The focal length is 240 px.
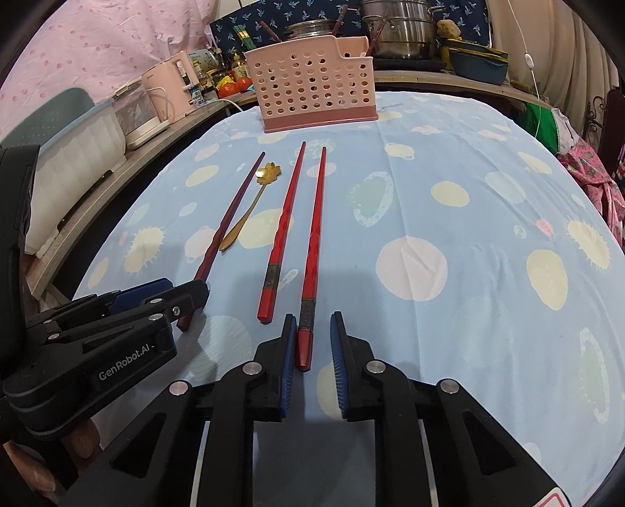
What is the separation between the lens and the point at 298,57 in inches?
9.85

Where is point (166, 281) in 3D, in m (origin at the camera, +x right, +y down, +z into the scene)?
(-0.113, 0.015, 0.160)

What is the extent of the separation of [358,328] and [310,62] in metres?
0.35

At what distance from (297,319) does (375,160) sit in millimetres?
180

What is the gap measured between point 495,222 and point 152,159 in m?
0.58

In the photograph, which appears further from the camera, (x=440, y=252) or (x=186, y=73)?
(x=186, y=73)

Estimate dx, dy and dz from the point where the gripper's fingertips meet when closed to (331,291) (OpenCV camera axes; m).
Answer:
(0.009, -0.020, 0.012)

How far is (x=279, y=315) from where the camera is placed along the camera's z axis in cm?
13.8

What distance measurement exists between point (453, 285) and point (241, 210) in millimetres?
185

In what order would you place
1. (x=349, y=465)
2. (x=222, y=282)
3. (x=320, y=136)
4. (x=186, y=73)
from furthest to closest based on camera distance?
1. (x=186, y=73)
2. (x=320, y=136)
3. (x=222, y=282)
4. (x=349, y=465)

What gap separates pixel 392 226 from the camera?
6.48 inches

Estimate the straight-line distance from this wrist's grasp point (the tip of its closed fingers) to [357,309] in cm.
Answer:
2.5

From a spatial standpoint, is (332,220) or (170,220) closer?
(332,220)

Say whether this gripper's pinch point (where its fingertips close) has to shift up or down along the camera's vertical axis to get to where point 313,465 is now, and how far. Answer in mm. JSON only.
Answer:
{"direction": "down", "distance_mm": 55}

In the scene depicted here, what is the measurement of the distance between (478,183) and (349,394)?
212 millimetres

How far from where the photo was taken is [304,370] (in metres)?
0.11

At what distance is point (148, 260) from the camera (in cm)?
20.0

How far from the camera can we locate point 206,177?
0.28 meters

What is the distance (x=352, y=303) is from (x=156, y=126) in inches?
30.16

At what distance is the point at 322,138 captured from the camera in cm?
28.4

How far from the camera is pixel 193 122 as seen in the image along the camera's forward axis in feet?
1.60

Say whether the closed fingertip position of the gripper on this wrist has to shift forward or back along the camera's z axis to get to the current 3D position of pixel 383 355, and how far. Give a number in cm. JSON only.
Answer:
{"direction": "back", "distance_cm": 1.8}

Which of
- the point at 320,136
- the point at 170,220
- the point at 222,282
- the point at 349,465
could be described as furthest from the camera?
the point at 320,136

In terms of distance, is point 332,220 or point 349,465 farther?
point 332,220

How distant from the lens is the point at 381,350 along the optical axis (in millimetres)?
113

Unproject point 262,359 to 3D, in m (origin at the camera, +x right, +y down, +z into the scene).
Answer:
(-0.020, 0.037, 0.085)

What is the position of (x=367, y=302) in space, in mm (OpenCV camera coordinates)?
(30, 22, 133)
